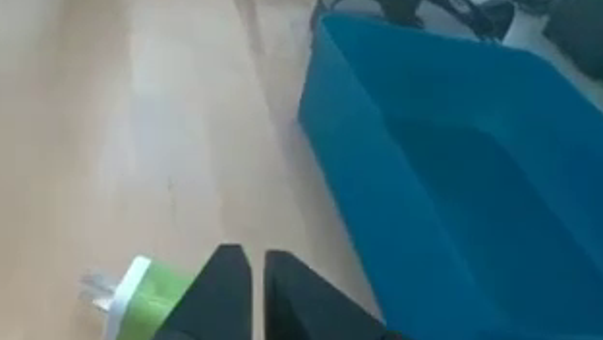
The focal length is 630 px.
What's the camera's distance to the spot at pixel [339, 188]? about 37.1 cm
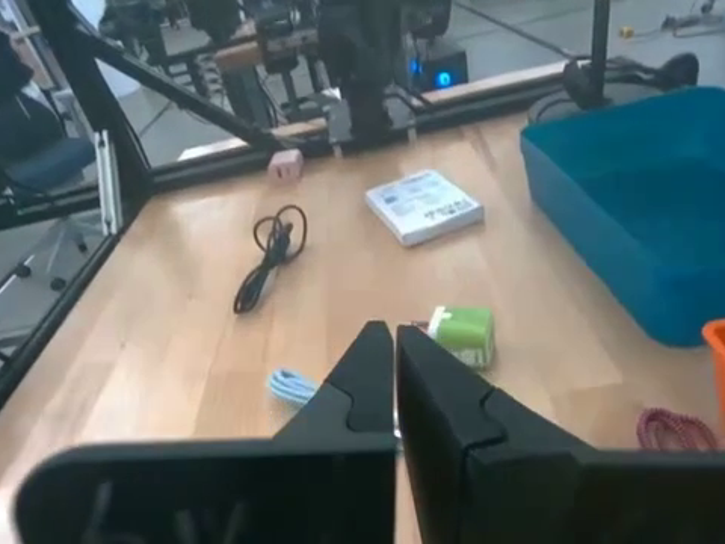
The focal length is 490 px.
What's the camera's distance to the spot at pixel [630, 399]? about 28.6 cm
